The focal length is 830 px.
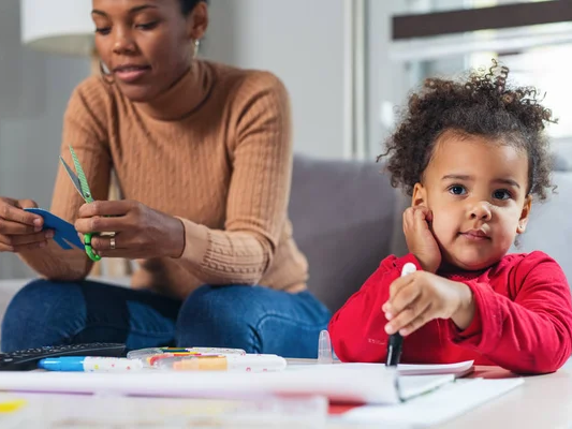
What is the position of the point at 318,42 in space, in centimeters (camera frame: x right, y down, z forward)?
(10, -53, 254)

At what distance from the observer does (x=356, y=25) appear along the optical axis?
2.52 meters

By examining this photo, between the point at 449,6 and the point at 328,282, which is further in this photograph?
the point at 449,6

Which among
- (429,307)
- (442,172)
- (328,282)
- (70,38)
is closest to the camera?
(429,307)

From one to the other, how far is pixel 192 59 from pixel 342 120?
3.49 ft

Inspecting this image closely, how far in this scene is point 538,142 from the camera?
1.02 metres

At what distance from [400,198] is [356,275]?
0.18 meters

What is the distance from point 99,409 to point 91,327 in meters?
0.73

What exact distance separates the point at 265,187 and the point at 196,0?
14.1 inches

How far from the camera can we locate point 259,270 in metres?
1.39

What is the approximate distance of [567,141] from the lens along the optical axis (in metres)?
2.14

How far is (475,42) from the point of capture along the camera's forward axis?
2.36m

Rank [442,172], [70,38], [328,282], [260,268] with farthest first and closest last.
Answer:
[70,38]
[328,282]
[260,268]
[442,172]

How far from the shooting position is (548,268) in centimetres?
95

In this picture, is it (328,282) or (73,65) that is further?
(73,65)

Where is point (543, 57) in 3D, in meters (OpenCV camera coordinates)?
(0.71, -0.43, 2.28)

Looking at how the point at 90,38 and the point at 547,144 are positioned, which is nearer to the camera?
the point at 547,144

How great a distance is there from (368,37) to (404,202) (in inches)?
39.7

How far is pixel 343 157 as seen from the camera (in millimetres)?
2486

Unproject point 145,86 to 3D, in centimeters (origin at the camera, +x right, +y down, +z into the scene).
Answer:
(-24, -22, 140)

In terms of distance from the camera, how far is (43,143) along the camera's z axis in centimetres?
264

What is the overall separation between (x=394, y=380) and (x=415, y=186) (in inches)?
17.7

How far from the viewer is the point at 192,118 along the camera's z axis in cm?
152
